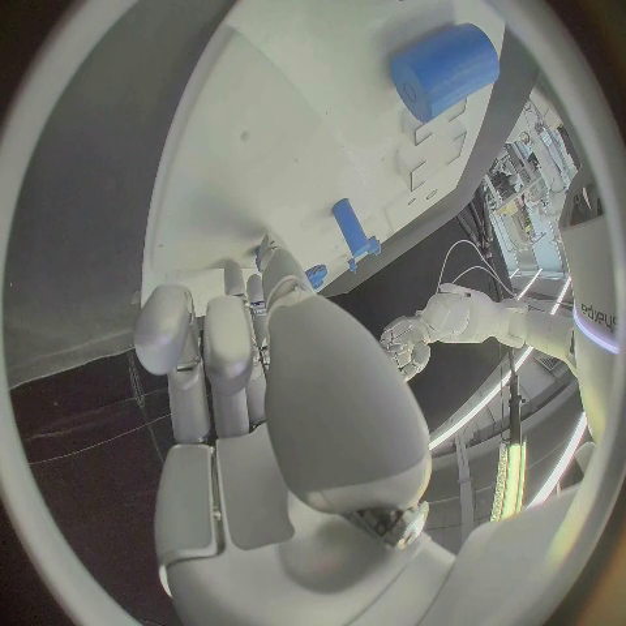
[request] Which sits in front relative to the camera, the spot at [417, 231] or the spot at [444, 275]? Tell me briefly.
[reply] the spot at [417, 231]
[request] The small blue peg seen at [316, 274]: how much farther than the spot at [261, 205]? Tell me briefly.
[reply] By about 0.168 meters.
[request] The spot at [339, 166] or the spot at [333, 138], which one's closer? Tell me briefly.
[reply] Pretty sure it's the spot at [333, 138].
